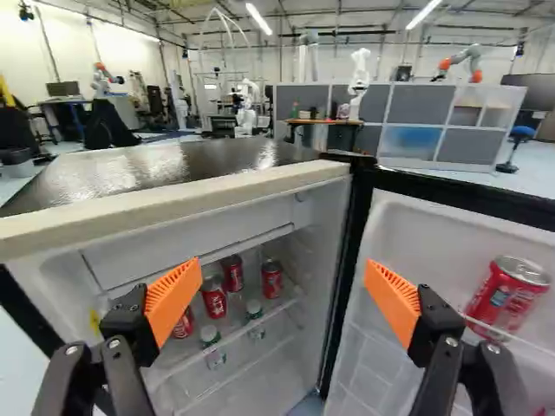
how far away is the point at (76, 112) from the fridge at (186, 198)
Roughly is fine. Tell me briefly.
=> About 6822 mm.
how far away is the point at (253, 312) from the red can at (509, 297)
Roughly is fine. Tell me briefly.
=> About 539 mm.
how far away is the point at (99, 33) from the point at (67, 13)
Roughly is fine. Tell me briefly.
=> About 732 mm.
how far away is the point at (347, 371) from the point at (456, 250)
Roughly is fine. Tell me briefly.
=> About 368 mm.
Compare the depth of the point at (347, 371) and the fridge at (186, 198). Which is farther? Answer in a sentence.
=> The point at (347, 371), it's more distant.
